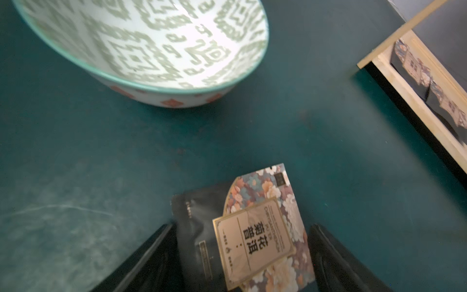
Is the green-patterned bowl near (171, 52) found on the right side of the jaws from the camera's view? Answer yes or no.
no

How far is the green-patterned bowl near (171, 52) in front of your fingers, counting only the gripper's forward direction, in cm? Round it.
9

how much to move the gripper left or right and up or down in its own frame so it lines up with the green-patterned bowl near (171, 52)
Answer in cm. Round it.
6 left, 9 up

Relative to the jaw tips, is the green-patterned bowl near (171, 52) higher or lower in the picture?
higher

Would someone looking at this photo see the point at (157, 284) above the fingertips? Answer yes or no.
no

